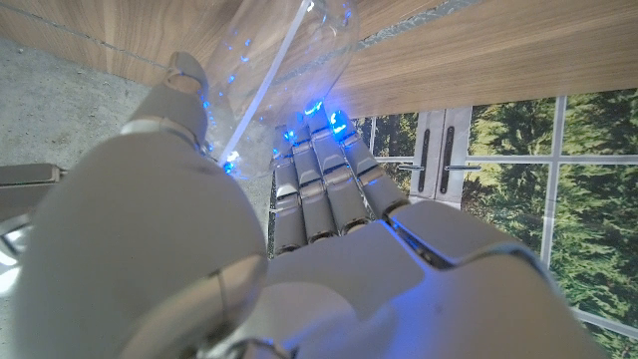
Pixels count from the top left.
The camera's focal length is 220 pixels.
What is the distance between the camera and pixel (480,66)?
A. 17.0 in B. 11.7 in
B. 11.7 in

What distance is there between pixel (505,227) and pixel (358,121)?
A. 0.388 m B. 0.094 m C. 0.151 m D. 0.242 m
A. 0.388 m

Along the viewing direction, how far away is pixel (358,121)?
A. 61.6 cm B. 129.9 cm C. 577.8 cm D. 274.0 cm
A. 61.6 cm

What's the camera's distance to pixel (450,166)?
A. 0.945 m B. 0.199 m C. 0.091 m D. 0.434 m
D. 0.434 m

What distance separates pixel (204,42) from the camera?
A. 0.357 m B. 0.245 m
A. 0.357 m

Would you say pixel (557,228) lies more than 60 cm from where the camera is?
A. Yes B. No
B. No

